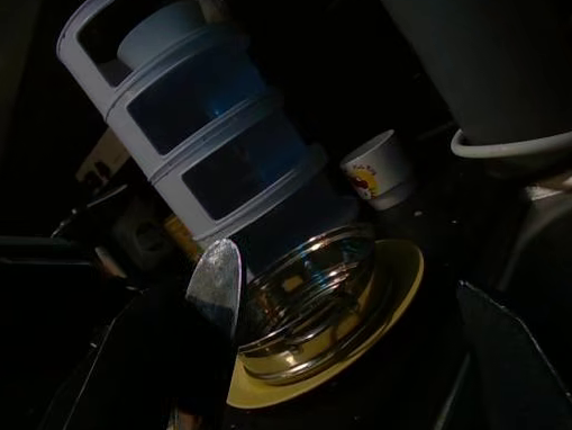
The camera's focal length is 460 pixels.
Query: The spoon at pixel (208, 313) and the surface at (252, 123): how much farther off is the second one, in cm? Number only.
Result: 46.3
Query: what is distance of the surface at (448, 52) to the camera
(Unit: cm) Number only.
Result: 40.5
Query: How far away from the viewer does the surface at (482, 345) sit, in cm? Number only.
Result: 9.2
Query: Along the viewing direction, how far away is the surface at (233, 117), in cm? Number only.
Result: 55.5
